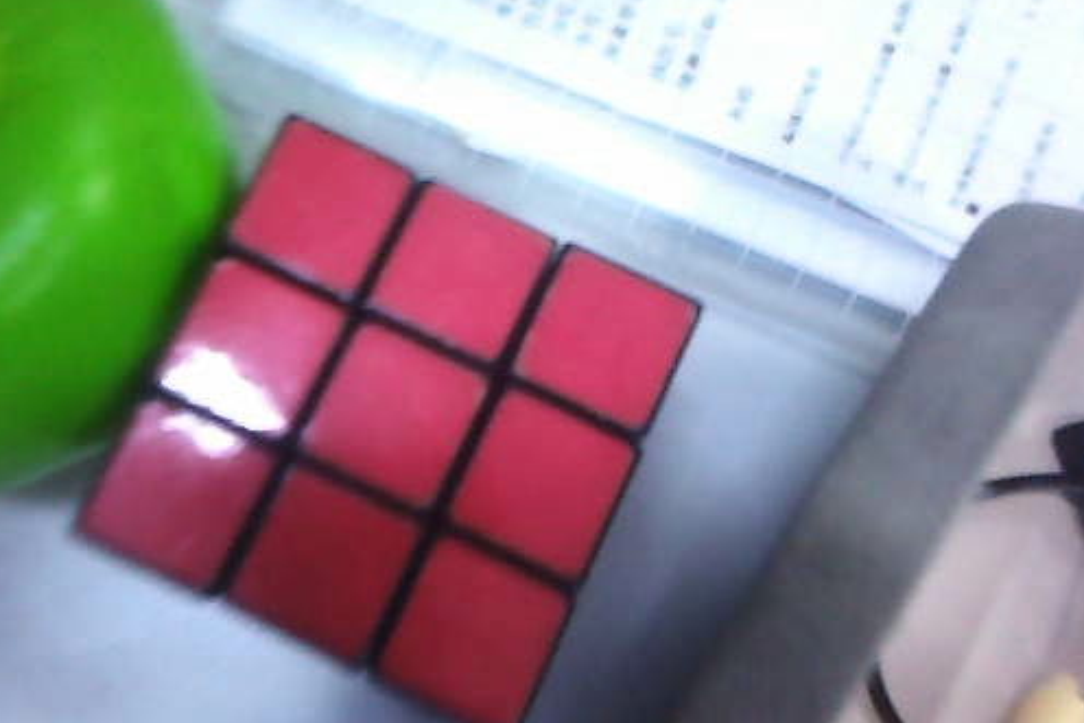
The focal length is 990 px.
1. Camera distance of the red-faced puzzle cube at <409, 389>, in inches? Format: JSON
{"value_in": 4.6}
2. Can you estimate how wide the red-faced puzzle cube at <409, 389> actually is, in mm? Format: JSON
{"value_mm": 55}
